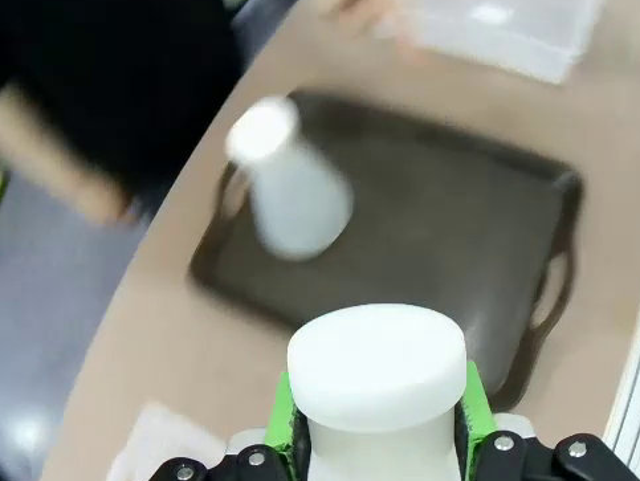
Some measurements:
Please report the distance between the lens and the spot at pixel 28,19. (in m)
roughly 0.446m
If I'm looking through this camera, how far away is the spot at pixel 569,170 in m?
roughly 0.512m
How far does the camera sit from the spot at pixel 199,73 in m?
roughly 0.688m
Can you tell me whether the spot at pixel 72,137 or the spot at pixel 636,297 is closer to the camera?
the spot at pixel 636,297
